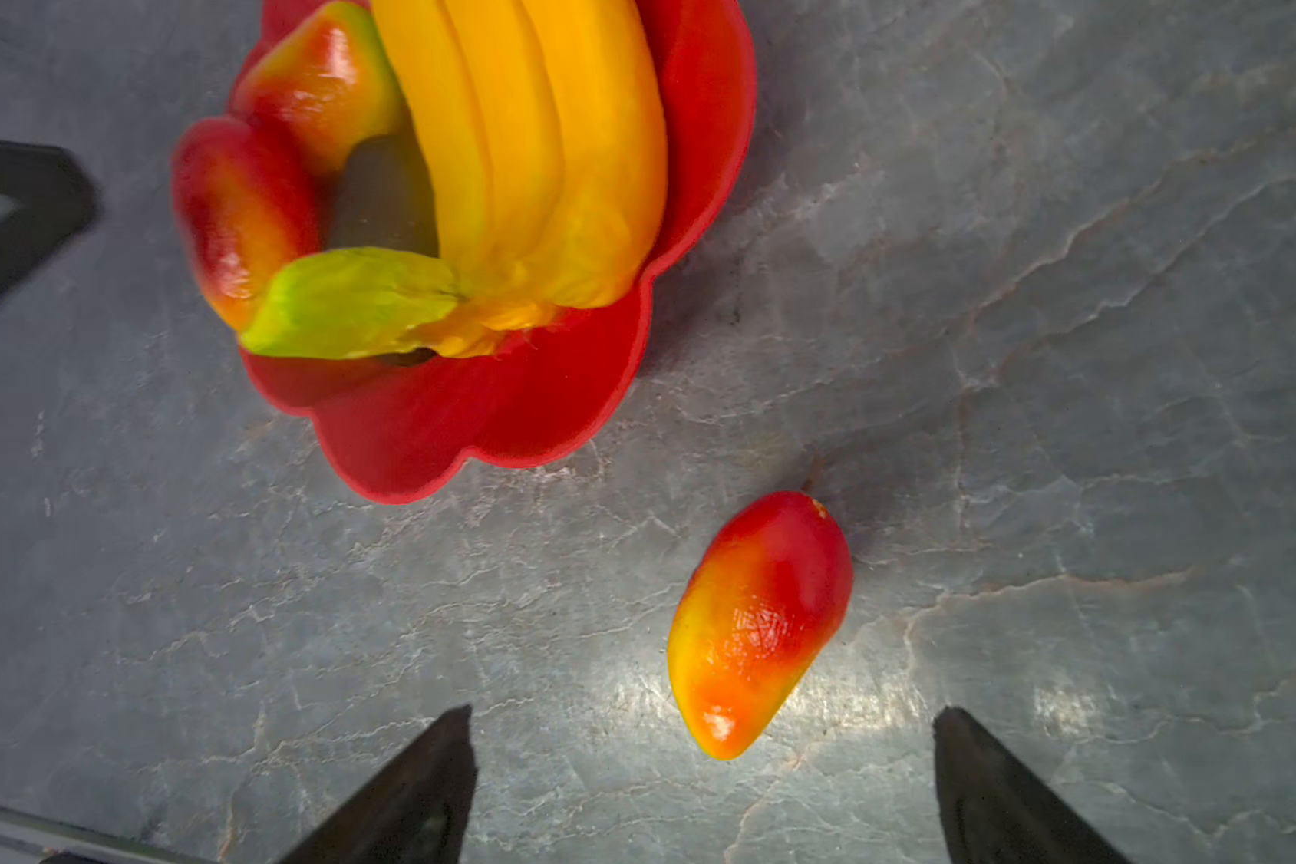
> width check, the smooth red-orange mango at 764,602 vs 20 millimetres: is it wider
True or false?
true
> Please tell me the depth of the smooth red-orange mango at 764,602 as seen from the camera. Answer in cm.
14.9 centimetres
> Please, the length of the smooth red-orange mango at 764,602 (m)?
0.076 metres
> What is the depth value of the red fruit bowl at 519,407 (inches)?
7.8 inches
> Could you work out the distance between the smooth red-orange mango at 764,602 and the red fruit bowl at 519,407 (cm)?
11.6 centimetres
